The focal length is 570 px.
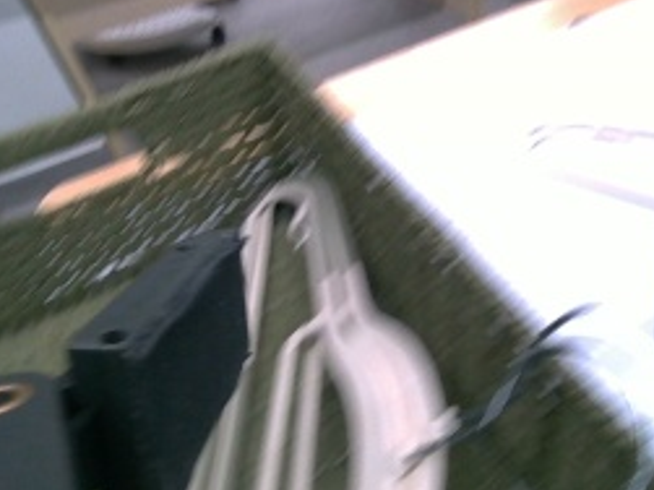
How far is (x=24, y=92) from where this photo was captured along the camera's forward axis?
4.387ft

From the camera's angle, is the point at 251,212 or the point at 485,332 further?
the point at 251,212

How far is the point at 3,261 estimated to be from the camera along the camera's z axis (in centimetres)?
34.0

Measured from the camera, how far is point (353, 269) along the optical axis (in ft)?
0.992

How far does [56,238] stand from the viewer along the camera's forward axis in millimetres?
344

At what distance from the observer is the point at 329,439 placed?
0.931 feet

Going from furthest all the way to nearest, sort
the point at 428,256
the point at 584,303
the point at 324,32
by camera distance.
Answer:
the point at 324,32 > the point at 584,303 > the point at 428,256

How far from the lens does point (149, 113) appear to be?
323 mm

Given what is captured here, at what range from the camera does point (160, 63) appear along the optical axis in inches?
72.92

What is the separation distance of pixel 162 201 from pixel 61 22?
1.178 metres

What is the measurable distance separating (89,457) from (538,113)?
0.438 meters

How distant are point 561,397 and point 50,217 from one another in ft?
0.941

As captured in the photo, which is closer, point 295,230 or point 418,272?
point 418,272

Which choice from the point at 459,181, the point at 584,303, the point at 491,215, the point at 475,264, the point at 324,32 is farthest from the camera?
the point at 324,32

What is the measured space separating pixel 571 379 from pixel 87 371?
14.1 cm

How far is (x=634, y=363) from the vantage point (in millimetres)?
282

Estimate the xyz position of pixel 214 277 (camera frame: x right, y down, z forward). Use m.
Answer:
(-0.016, 0.005, 0.087)

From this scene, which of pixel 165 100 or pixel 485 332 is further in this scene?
pixel 165 100

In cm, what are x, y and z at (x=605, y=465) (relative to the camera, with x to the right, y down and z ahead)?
(8.7, 6.9, 16.8)

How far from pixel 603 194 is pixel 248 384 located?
0.260 m

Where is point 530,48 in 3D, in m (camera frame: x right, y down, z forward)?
(0.190, -0.185, 0.506)

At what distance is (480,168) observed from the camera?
0.403 m

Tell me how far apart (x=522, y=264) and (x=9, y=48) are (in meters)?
1.292
